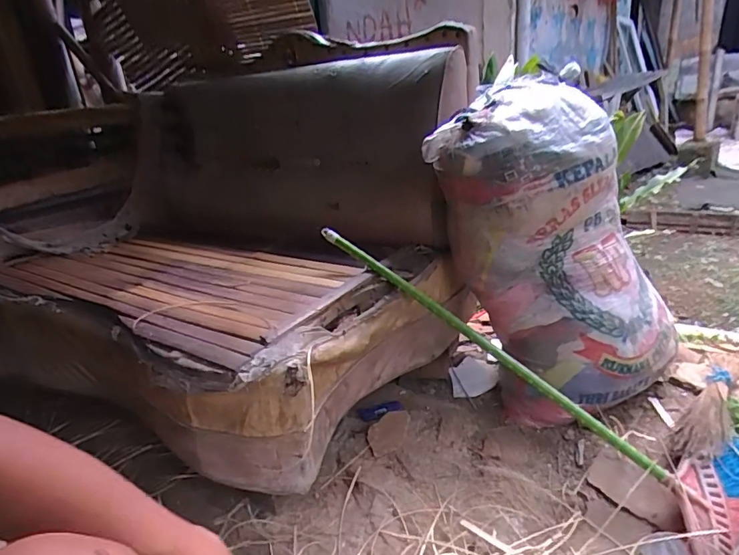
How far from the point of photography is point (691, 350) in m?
1.383

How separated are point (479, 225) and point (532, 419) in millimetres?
441

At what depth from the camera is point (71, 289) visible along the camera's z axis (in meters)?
1.033

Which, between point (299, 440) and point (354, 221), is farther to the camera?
point (354, 221)

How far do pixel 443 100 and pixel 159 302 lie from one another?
763 mm

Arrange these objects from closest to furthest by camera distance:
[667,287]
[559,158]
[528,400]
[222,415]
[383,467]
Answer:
[222,415], [559,158], [383,467], [528,400], [667,287]

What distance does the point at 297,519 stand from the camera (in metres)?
0.838

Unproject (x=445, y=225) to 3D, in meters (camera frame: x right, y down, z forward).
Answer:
(0.168, -0.116, 1.040)

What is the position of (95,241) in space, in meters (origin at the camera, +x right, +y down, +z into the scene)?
(-0.783, -0.102, 1.338)

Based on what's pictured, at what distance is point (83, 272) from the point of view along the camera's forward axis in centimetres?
115.2

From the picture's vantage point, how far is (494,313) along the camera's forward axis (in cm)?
103.2

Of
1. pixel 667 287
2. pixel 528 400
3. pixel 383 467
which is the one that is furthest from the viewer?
pixel 667 287

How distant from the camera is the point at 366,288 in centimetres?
93.8

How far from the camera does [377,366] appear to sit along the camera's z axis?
3.172 feet

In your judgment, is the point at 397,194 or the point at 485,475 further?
the point at 397,194

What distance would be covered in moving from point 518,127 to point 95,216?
47.84 inches

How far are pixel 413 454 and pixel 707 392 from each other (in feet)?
2.093

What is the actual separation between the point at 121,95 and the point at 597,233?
1.410m

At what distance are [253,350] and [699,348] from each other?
1.362 meters

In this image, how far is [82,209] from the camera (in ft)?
4.530

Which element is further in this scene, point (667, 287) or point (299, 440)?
point (667, 287)

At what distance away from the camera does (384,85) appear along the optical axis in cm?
110.8

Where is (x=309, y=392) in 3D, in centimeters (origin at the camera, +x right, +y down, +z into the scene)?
(-9.1, 17.3, 70.9)
